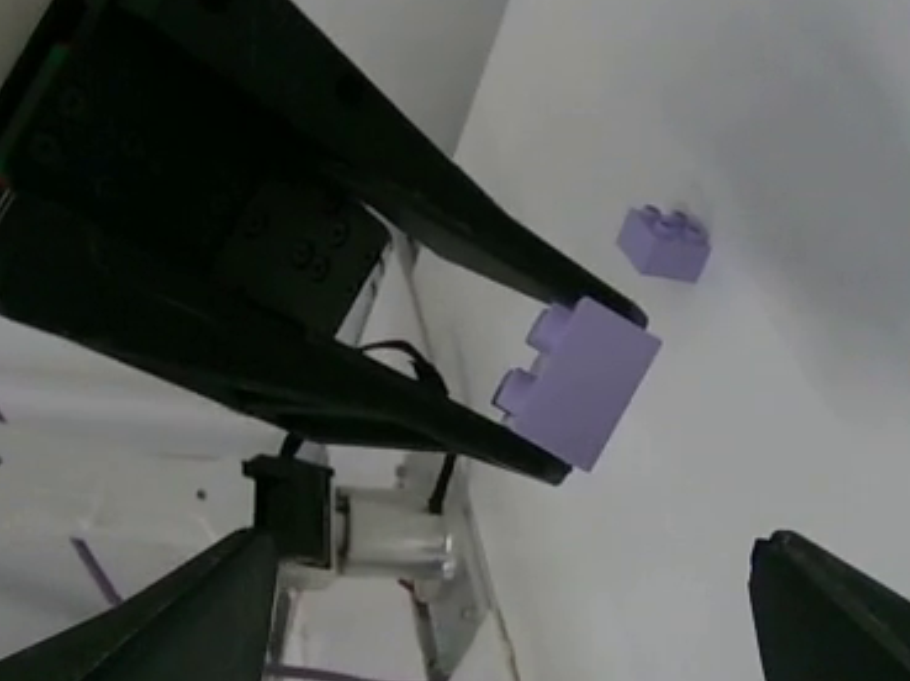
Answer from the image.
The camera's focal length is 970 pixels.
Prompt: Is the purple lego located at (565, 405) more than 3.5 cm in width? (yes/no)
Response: No

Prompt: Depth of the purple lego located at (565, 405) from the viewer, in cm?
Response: 20.3

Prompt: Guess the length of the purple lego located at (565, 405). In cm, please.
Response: 3.1

